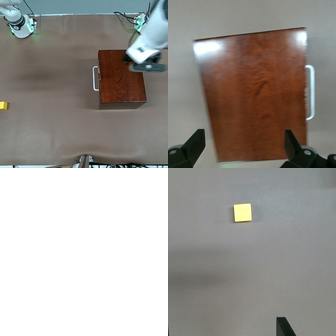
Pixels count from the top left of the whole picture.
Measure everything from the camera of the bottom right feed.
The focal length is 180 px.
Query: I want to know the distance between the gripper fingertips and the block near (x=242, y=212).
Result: 16.6 in.
